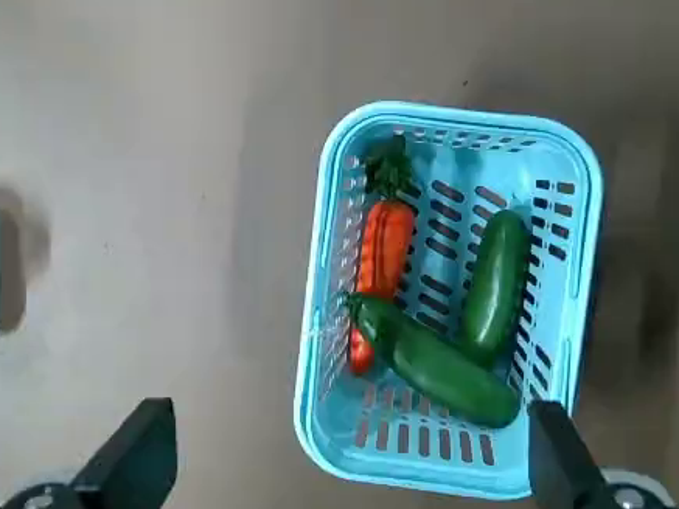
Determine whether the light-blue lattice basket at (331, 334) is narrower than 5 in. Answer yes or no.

No.

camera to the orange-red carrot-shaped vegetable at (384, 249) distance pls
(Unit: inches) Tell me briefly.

I'd say 21.3 in.

